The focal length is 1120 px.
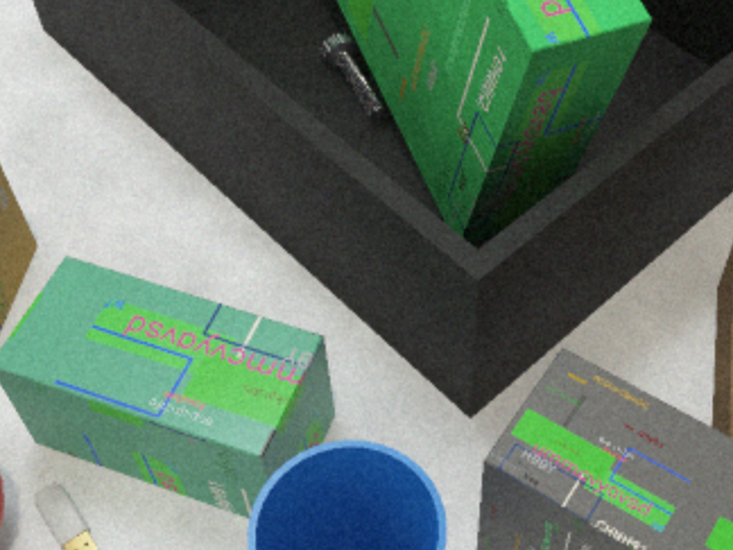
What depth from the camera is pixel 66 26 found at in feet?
2.32

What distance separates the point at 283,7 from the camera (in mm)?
751

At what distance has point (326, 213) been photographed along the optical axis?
55.5 centimetres

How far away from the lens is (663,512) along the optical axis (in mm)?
429

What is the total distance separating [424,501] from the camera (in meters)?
0.44

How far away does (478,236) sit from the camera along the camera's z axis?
61.7cm
